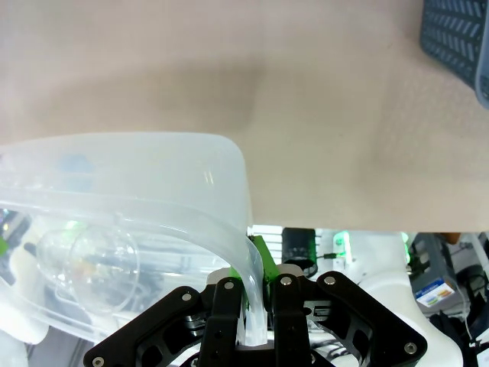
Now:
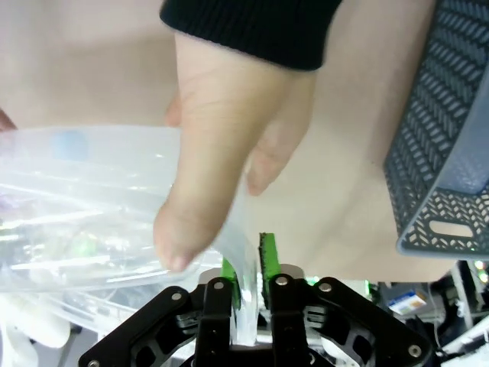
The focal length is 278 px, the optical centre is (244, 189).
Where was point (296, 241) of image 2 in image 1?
[328, 165]
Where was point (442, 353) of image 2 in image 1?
[475, 344]
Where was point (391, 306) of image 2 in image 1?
[418, 298]
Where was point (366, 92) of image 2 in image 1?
out of view
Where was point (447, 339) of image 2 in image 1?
[475, 331]
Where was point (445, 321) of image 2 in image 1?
[469, 315]
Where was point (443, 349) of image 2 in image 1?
[477, 339]
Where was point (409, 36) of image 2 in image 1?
out of view
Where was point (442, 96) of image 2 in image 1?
out of view
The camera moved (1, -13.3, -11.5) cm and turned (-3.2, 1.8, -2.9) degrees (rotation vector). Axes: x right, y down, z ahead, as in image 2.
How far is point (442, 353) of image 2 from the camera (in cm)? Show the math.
In image 1: (475, 344)
Lens distortion: too large to triangulate
Estimated depth ≈ 121.9 cm
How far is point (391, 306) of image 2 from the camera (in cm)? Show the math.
In image 1: (418, 298)
Lens distortion: too large to triangulate
Estimated depth ≈ 147.6 cm
